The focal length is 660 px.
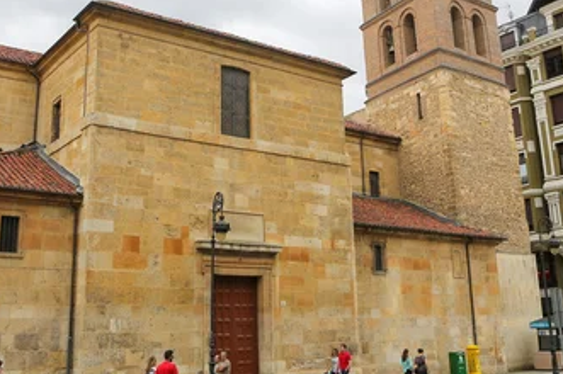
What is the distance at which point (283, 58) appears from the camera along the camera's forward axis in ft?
70.6

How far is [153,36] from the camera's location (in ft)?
61.7

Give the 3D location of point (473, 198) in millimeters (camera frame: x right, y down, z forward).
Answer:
(8399, 459, 29066)

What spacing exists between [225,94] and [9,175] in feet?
22.0

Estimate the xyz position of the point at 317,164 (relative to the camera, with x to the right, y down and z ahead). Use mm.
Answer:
(1162, -763, 21534)

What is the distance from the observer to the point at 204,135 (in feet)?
63.2

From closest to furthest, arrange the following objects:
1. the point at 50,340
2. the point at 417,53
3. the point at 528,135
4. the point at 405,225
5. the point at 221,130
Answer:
the point at 50,340, the point at 221,130, the point at 405,225, the point at 417,53, the point at 528,135

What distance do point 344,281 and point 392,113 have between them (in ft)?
43.7

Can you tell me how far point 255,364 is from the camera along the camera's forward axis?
19267 mm

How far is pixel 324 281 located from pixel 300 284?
949 millimetres

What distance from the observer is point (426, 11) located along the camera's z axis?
31341 mm

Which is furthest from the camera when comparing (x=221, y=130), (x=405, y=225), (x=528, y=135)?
(x=528, y=135)

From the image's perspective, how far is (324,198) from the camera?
21.4 meters

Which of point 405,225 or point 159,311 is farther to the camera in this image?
point 405,225

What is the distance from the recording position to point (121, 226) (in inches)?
675

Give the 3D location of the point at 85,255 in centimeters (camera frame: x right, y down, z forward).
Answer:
(-488, 170, 1649)

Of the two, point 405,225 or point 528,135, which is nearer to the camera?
point 405,225

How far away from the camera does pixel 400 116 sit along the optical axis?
3160 cm

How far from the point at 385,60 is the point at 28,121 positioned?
18.9 m

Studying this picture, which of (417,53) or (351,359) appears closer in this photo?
(351,359)

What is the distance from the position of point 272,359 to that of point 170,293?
3701 mm

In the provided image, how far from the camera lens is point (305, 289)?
20.2 meters

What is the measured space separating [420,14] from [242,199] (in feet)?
55.3
